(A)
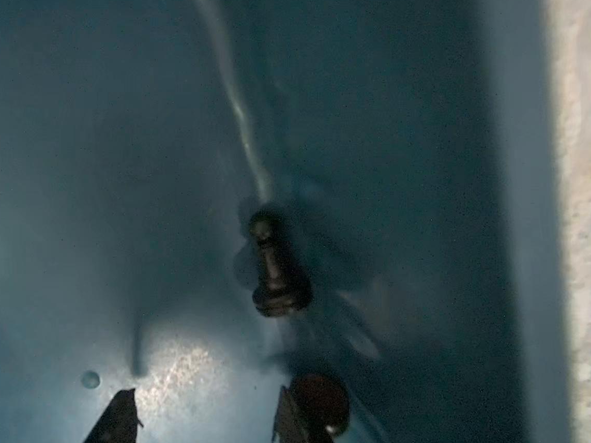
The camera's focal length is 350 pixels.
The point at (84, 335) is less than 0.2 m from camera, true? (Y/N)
Y.
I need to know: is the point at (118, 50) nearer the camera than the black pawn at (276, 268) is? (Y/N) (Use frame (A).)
Y.
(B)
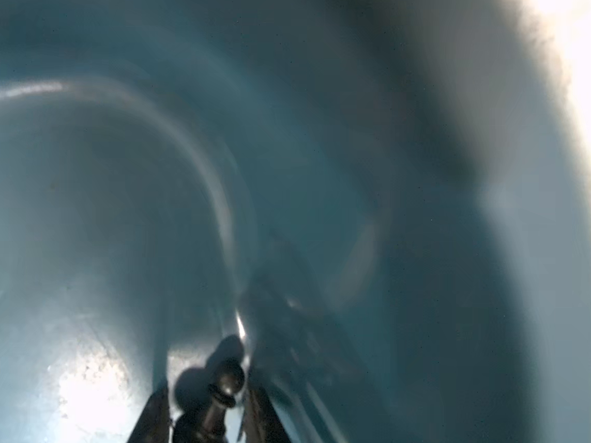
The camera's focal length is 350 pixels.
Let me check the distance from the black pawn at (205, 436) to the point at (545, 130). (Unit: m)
0.114 m.
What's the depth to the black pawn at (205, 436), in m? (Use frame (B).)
0.092 m.
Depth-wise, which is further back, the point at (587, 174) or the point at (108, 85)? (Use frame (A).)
The point at (587, 174).
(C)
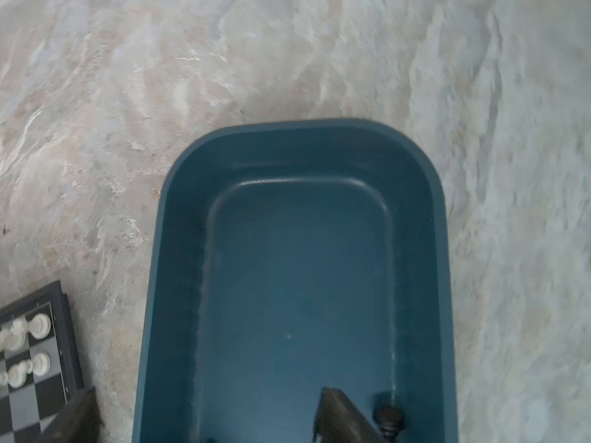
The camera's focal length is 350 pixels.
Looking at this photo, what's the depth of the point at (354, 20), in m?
0.306 m.
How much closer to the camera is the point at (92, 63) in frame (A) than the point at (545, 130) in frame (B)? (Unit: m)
0.031 m.
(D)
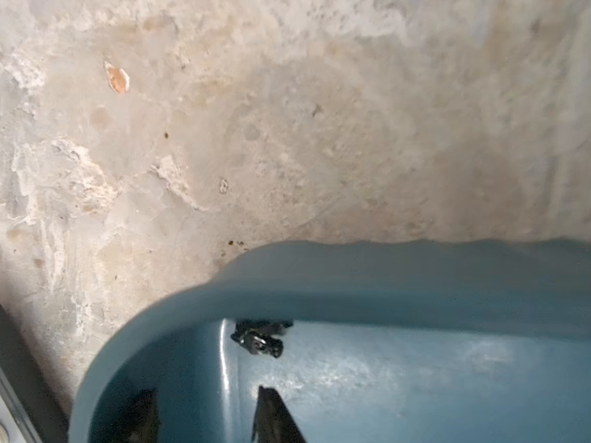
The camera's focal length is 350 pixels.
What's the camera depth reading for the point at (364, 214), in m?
0.121 m.
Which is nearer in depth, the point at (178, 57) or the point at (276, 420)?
The point at (276, 420).
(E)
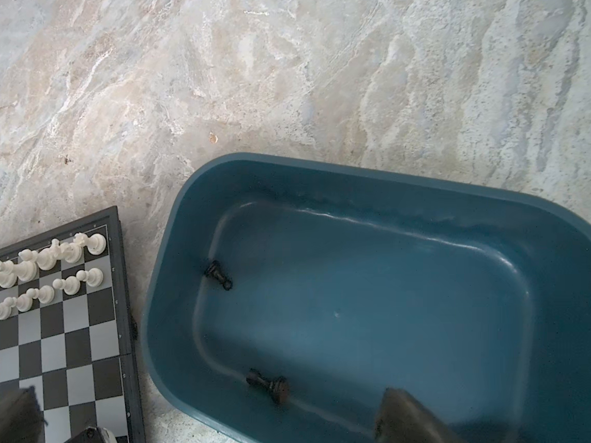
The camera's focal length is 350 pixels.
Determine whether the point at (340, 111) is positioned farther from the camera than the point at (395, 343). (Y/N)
Y.
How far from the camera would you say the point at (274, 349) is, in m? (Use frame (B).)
0.100 m.
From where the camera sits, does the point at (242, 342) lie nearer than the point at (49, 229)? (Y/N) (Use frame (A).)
N.
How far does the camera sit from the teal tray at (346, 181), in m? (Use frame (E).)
0.244 m.
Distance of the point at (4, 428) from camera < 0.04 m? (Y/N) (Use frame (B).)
N.
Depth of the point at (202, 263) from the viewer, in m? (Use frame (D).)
0.129 m.
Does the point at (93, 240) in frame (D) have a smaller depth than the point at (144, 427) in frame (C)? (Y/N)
Y.
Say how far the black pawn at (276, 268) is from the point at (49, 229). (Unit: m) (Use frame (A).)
0.062 m.
